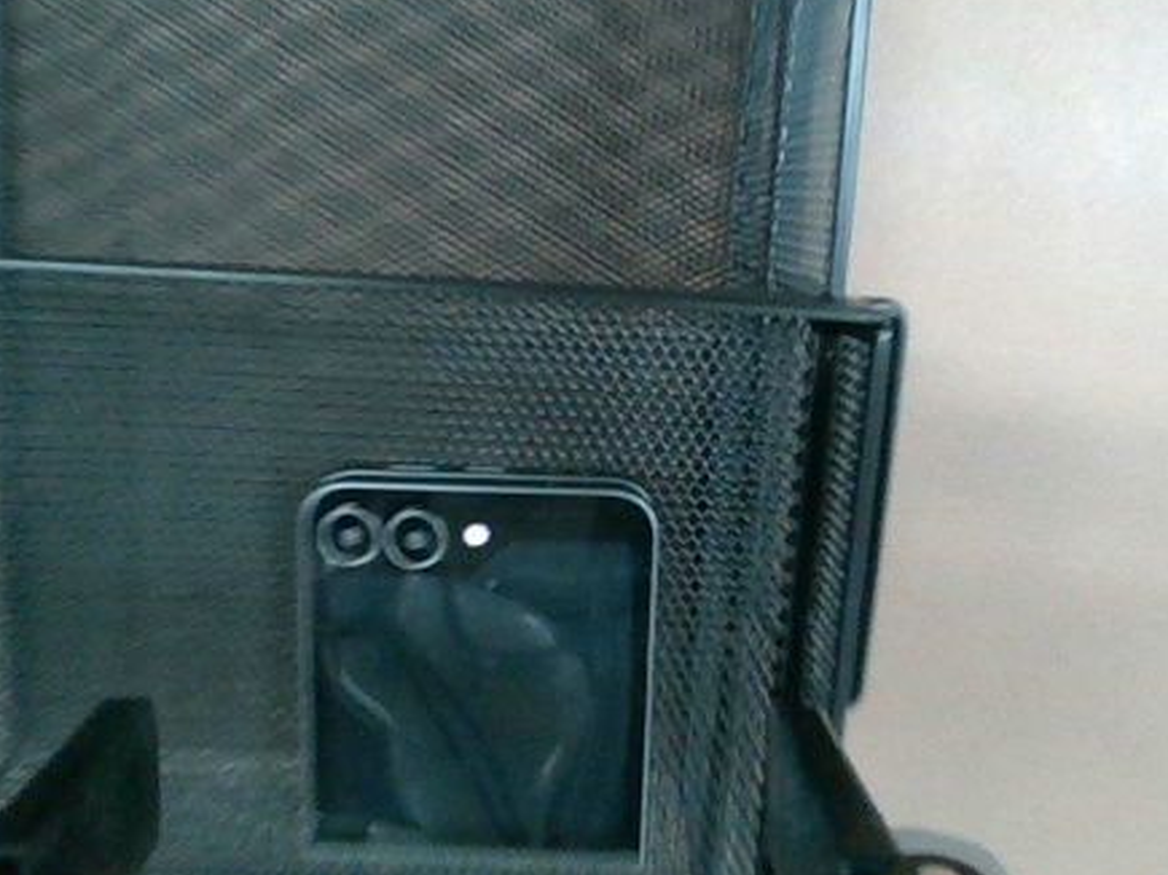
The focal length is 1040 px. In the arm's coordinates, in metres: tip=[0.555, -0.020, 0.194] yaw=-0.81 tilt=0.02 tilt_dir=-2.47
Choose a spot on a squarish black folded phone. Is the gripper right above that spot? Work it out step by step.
Squarish black folded phone: pixel (476, 664)
Spot straight below the gripper: (485, 615)
Error right in the picture ~ -0.002 m
Error up in the picture ~ -0.011 m
Picture right, in the arm's axes = (cos(yaw), sin(yaw)) = (cos(-0.81), sin(-0.81)) = (0.689, -0.724)
Picture up, in the arm's axes = (-sin(yaw), cos(yaw)) = (0.724, 0.689)
Move = error right * picture right + error up * picture up = -0.002 * (0.689, -0.724) + (-0.011) * (0.724, 0.689) = (-0.009, -0.006) m
Goal = tip + move = (0.555, -0.020) + (-0.009, -0.006) = (0.546, -0.026) m
Length of the move = sqrt((-0.009)**2 + (-0.006)**2) = 0.011 m
Lined up (within 0.02 m)? 0.011 < 0.02, so yes
